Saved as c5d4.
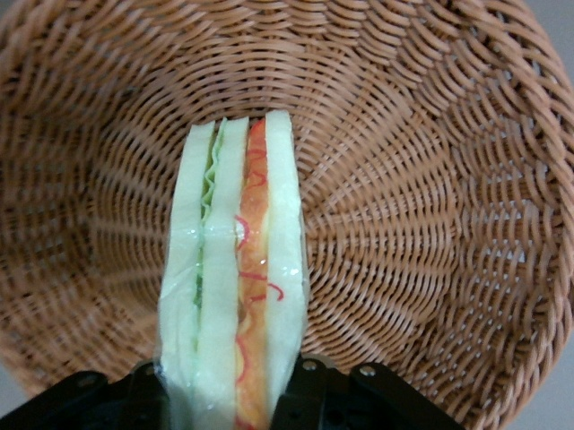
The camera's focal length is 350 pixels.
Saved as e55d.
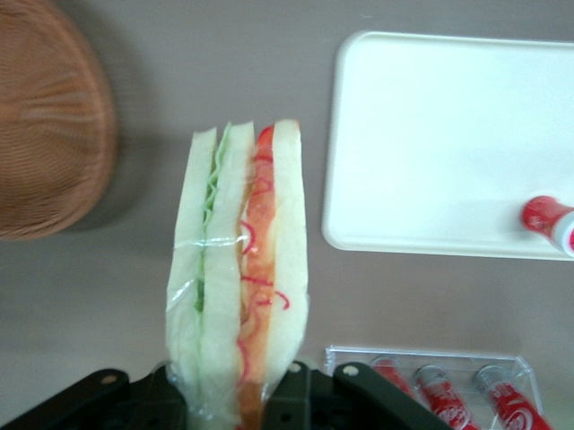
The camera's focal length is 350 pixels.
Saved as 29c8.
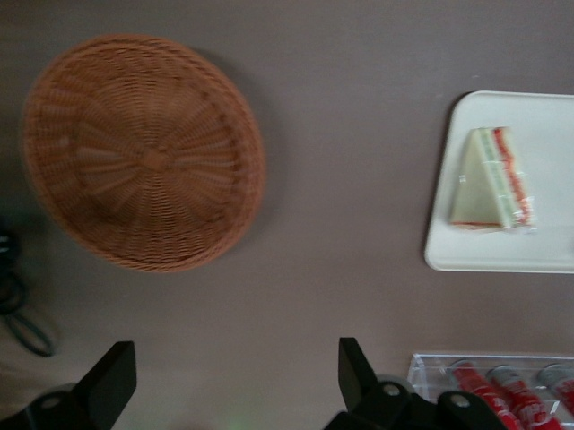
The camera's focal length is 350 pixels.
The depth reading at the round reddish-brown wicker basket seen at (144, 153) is 46.3 centimeters.
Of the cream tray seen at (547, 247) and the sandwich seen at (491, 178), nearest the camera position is the sandwich.
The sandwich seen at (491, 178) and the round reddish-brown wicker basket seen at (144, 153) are 45.3 centimeters apart.
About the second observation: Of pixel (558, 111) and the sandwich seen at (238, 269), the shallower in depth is the sandwich seen at (238, 269).
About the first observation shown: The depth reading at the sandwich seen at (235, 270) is 11.5 centimeters.
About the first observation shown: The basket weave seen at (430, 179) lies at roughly 18.8 centimeters from the camera.
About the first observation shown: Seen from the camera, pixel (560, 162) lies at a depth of 14.1 centimeters.
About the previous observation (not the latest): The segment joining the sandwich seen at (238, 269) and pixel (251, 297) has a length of 1.0 centimeters.
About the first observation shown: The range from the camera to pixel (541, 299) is 16.0 centimeters.
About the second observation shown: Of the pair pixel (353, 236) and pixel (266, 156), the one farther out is pixel (353, 236).
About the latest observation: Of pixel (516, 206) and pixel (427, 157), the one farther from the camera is pixel (427, 157).
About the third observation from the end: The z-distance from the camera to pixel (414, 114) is 18.4 centimeters.
